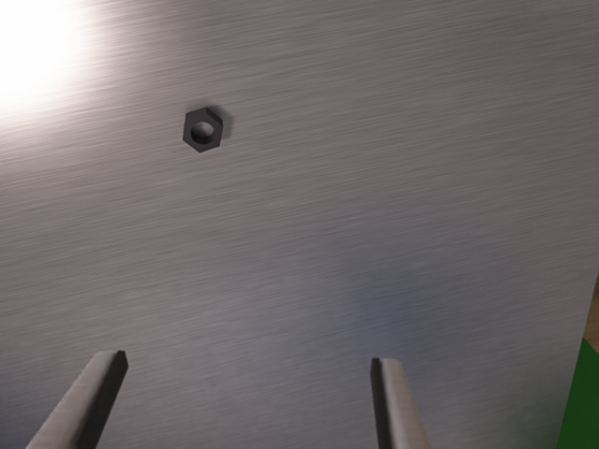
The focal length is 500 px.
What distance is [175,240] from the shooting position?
40.4 cm

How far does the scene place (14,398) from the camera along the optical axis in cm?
46.5

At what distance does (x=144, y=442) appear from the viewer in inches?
20.82

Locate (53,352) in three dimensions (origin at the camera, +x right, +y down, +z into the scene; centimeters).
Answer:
(-21.7, 11.3, 44.3)

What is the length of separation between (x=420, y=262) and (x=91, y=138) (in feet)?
0.966

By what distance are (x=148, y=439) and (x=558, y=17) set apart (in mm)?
535

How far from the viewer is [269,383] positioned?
20.16 inches

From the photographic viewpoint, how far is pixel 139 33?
0.318 meters

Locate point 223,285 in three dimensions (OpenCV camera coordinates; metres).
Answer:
(-0.066, 0.053, 0.436)

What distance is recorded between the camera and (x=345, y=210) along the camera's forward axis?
1.364 feet

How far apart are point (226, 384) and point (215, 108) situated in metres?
0.286

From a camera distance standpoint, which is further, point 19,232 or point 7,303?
point 7,303

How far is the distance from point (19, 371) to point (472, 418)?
0.498 meters

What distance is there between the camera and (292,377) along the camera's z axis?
1.685 ft

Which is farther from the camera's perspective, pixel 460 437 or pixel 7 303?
pixel 460 437

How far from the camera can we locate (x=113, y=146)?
354 mm
